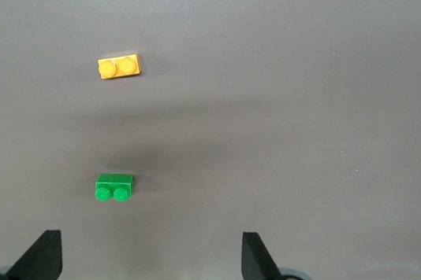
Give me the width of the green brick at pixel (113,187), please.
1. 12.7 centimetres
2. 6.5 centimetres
2.
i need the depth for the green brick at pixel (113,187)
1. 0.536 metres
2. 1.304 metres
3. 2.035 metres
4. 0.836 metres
1.
